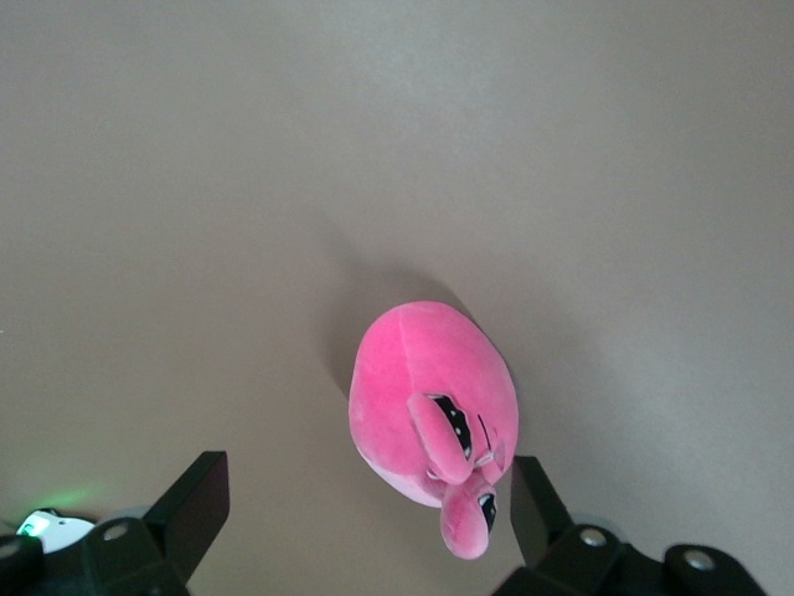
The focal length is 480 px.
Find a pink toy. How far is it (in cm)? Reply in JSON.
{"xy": [434, 409], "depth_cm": 31.8}
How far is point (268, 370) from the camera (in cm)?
51.6
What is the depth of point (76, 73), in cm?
47.6
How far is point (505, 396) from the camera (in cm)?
40.3
